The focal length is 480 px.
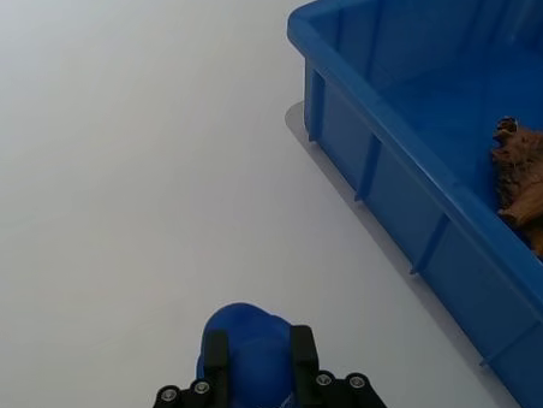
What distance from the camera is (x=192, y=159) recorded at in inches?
10.47

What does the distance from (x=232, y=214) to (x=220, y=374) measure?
10.0 cm

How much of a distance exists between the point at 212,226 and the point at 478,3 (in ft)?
0.648

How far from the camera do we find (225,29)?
1.088 ft

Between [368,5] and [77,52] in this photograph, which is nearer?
[368,5]

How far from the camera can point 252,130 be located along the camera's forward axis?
27.8 cm

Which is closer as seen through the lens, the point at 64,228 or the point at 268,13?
the point at 64,228

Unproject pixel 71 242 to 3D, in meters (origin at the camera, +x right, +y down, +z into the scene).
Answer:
(-0.102, 0.020, 0.236)

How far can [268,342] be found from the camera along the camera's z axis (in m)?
0.173

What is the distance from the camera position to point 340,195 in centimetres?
25.2

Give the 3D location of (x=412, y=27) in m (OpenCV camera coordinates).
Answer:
(0.077, -0.097, 0.260)

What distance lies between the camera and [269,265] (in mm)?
230

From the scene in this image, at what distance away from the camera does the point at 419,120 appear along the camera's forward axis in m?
0.274

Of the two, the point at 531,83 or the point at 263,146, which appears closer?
the point at 263,146

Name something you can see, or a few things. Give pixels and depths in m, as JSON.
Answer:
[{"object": "blue cap", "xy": [249, 364], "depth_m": 0.168}]

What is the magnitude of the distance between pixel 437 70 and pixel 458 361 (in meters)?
0.177

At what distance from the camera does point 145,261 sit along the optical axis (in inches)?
9.09

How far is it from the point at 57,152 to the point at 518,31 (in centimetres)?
29.7
